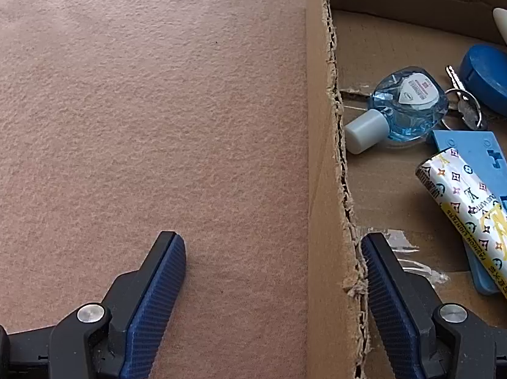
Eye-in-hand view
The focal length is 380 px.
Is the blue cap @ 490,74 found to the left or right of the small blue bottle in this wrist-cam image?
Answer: Right.
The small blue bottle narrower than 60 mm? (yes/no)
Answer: Yes.
